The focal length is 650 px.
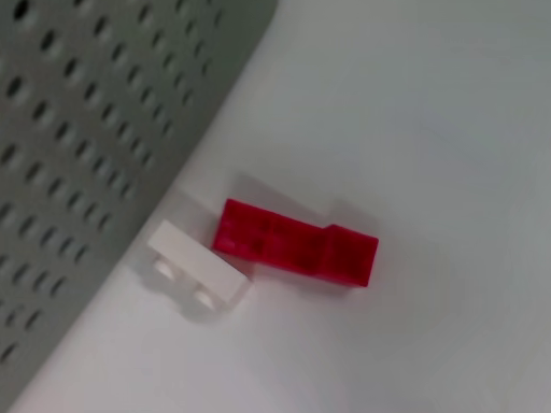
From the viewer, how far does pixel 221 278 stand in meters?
0.190

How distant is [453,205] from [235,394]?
0.289 ft

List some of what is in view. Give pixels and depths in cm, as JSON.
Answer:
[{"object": "red block", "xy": [296, 244], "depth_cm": 19.7}, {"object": "small white block", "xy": [199, 270], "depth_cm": 19.1}, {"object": "storage bin", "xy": [54, 130], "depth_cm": 13.2}]

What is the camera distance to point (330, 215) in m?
0.206

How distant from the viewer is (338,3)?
0.734 ft

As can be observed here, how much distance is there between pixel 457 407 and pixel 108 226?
11.2 centimetres

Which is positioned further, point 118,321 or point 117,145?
point 118,321

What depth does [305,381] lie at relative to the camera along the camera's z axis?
19.4 centimetres

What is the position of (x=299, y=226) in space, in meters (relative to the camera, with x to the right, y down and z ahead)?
(0.007, 0.006, 0.198)

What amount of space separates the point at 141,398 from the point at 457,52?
0.148 metres

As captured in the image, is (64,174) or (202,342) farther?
(202,342)

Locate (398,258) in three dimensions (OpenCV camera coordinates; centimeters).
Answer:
(3.8, 1.6, 20.1)

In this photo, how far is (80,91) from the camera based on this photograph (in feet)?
0.438

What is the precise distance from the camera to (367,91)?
0.215 metres

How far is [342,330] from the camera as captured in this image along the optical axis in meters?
0.197

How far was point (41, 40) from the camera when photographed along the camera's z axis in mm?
116

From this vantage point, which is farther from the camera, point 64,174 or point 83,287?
point 83,287

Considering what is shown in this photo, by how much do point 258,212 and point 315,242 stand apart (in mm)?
19
